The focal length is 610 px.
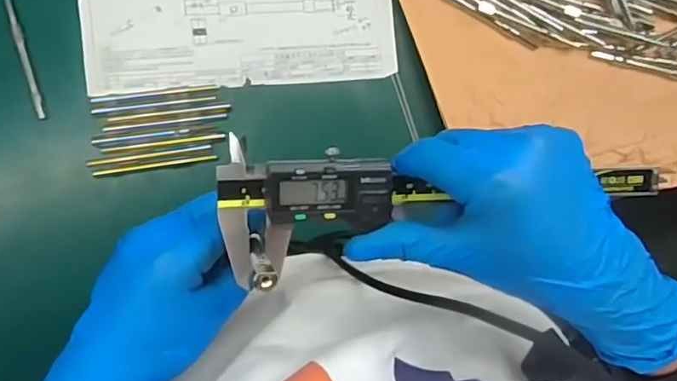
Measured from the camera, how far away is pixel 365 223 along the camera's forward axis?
284 millimetres

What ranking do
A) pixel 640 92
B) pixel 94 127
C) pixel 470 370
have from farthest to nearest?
pixel 640 92, pixel 94 127, pixel 470 370

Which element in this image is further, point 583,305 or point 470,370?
point 470,370

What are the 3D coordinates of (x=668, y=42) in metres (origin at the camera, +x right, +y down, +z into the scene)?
(0.349, -0.157, 0.636)

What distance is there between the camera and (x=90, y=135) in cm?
56.6

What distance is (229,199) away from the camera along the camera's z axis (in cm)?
27.8

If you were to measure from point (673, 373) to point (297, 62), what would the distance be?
0.421 meters

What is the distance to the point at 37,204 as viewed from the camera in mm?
567

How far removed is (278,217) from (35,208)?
38.5cm

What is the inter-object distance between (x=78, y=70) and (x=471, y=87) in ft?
1.221

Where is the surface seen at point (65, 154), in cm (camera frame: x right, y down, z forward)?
(-25.1, -3.3, 56.5)

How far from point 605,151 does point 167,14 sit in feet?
1.470

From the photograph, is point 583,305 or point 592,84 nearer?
point 583,305

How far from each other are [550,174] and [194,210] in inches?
6.82

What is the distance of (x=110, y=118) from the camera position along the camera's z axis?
1.859 ft

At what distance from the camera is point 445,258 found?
27.6 centimetres

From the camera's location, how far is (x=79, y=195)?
57.0 cm

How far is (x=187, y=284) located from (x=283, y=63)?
34.3cm

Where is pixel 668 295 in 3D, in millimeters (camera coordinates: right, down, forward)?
(156, 50, 284)

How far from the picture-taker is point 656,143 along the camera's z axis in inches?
23.93

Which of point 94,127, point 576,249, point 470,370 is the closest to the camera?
point 576,249

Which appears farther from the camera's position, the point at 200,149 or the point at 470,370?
the point at 200,149

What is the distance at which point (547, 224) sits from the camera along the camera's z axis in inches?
10.05
